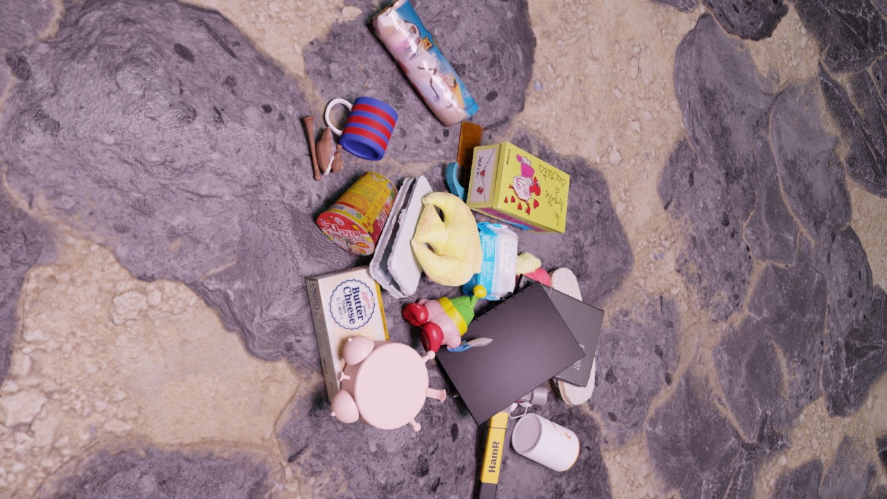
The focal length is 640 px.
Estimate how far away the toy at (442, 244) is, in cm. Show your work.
Edge pixels: (446, 192), (446, 286)
Real size ≈ 15.7 cm
Size in the image = 286 - 192 = 94 px
Distance = focal length · real size / size in the image = 640 · 15.7 / 94 = 106.9 cm
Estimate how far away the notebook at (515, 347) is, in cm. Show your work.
Edge pixels: (461, 399), (603, 311)
Real size ≈ 29.8 cm
Size in the image = √((603 - 461)² + (399 - 311)²) = 167 px
Distance = focal length · real size / size in the image = 640 · 29.8 / 167 = 114.2 cm
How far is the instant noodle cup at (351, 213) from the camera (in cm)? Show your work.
Edge pixels: (334, 243), (394, 184)
Real size ≈ 13.5 cm
Size in the image = √((394 - 334)² + (243 - 184)²) = 84 px
Distance = focal length · real size / size in the image = 640 · 13.5 / 84 = 102.9 cm
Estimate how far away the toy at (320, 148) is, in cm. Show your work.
Edge pixels: (306, 116), (319, 180)
Real size ≈ 10.4 cm
Size in the image = √((319 - 306)² + (180 - 116)²) = 65 px
Distance = focal length · real size / size in the image = 640 · 10.4 / 65 = 102.4 cm
